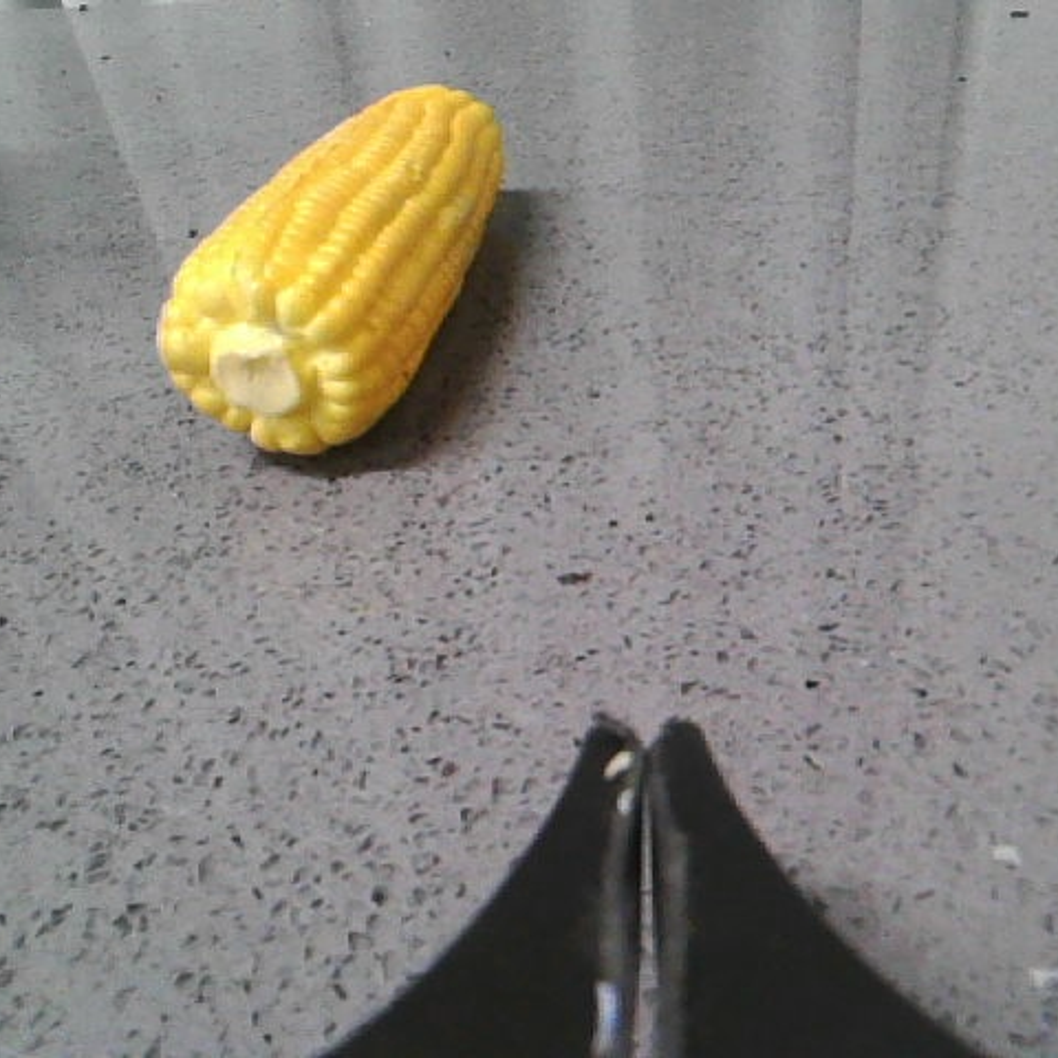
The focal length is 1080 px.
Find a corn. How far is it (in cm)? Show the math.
Location: (305, 314)
Opposite edges: (270, 184), (429, 343)
Size in the image = sqrt((429 - 270)^2 + (343 - 184)^2) = 225 px
True size: about 4.8 cm
Depth = focal length * true size / size in the image = 1080 * 4.8 / 225 = 23.0 cm
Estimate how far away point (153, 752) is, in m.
0.175
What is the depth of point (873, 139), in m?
0.383
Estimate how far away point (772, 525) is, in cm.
21.3
